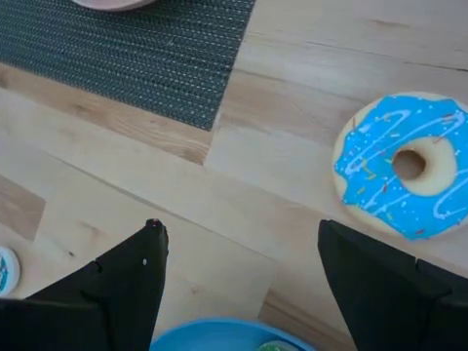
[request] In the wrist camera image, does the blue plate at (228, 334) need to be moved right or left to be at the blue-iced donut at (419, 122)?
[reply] Right
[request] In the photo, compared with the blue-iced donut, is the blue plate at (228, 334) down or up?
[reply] Down
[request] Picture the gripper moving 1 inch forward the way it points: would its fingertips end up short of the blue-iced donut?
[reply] Yes
